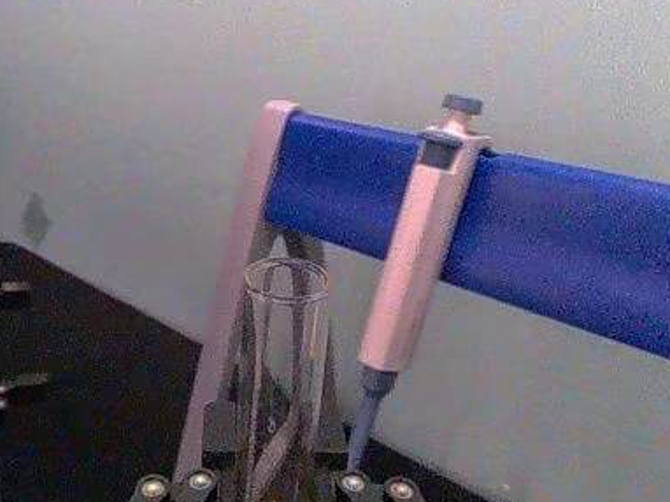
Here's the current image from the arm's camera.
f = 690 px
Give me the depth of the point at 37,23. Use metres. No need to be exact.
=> The depth is 0.74 metres.
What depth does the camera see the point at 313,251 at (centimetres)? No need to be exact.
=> 47 centimetres or so.
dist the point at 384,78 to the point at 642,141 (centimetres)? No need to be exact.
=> Roughly 17 centimetres in a straight line.
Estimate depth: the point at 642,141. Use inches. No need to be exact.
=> It's roughly 16 inches from the lens.
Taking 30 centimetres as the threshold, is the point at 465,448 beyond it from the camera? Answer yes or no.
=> Yes
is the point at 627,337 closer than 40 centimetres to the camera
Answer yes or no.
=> Yes
